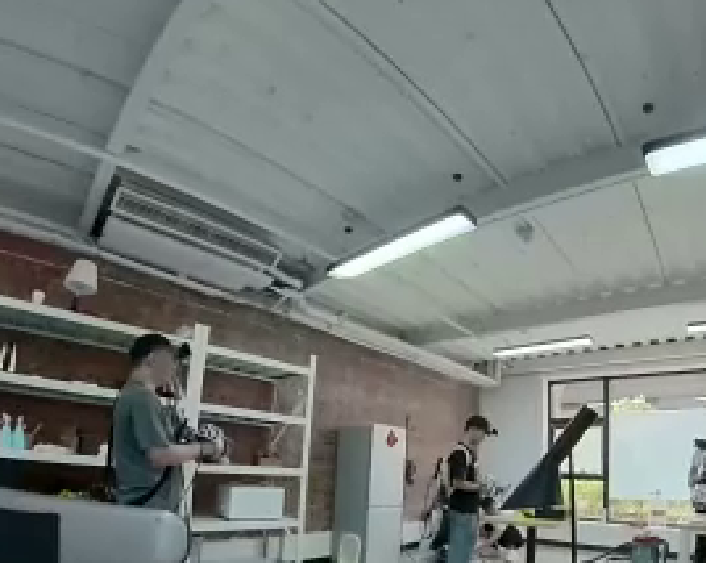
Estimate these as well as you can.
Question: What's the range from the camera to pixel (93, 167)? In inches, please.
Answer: 97.6 in.

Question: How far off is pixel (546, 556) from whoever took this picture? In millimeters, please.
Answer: 3359 mm.

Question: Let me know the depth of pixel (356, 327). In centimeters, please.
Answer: 389.9 cm.

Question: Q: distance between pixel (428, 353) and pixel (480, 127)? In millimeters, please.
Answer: 3038 mm.

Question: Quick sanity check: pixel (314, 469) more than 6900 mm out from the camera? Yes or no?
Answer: No.

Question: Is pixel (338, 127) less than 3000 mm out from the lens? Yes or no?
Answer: Yes.

